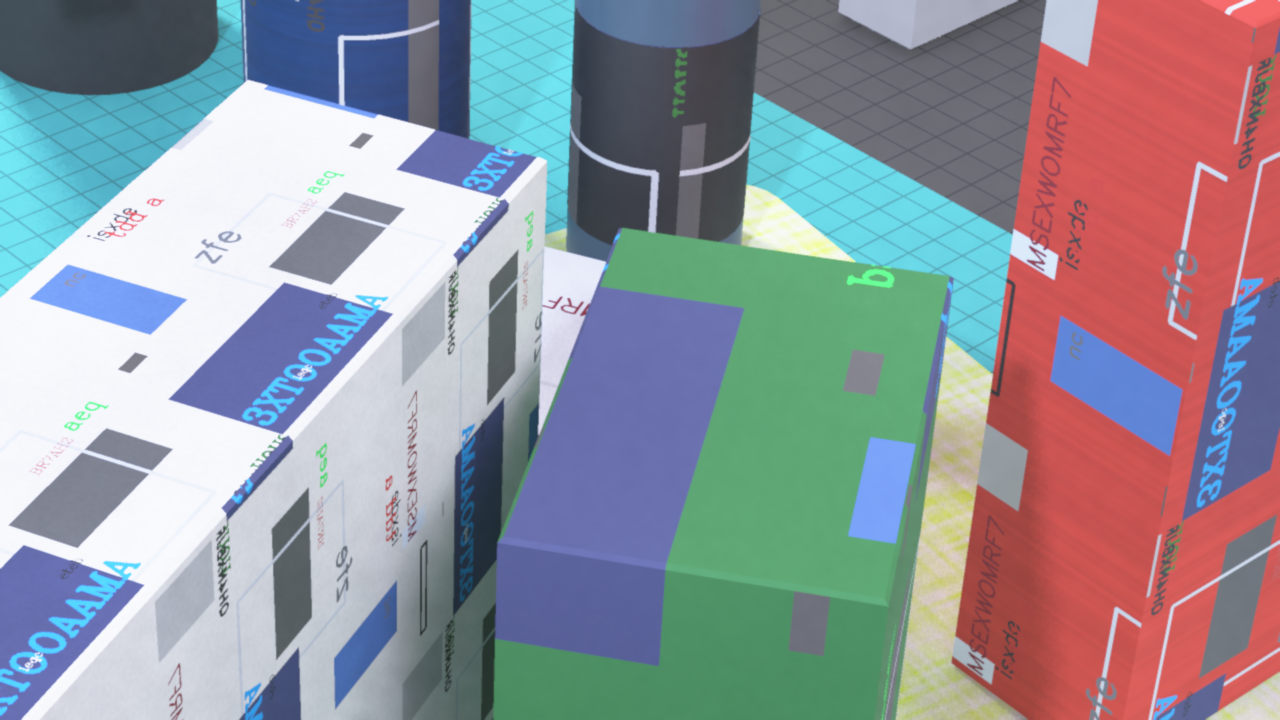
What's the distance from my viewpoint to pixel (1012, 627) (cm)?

It's roughly 67.6 centimeters from the lens.

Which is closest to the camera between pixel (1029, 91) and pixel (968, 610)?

It looks like pixel (968, 610) is nearer.

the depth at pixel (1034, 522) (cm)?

65.7 centimeters, roughly.

